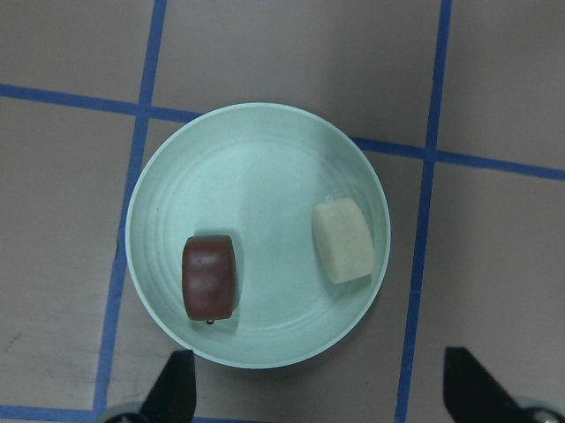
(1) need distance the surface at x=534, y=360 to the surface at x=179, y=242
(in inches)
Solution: 12.6 inches
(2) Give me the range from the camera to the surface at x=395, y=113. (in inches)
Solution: 13.6 inches
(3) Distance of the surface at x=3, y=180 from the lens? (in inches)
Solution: 12.2 inches
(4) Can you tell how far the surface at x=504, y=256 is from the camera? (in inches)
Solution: 14.0 inches
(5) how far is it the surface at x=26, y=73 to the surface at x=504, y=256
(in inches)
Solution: 16.5 inches
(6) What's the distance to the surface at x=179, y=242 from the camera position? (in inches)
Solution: 12.6 inches
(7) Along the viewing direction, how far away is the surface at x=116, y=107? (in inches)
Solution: 12.6 inches
